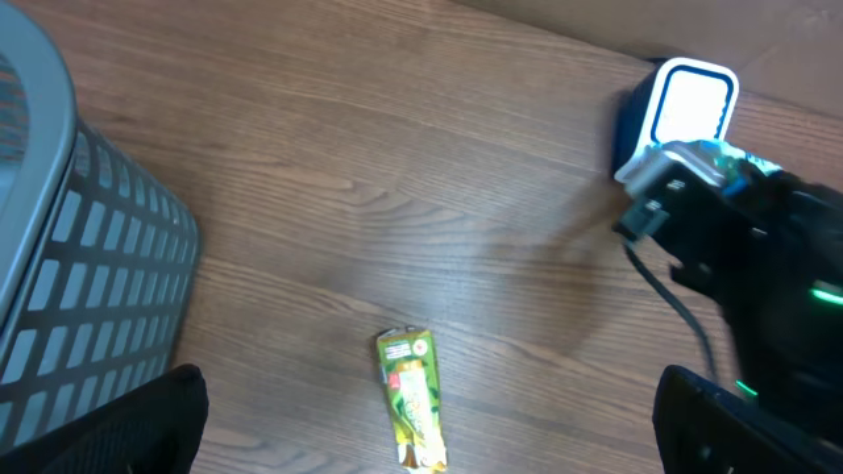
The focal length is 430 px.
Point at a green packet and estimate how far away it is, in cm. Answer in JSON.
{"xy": [405, 342], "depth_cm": 41.7}
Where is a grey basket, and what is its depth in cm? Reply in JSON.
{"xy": [98, 229], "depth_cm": 24.8}
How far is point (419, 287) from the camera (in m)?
0.47
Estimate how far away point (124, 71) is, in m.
0.47
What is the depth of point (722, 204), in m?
0.26
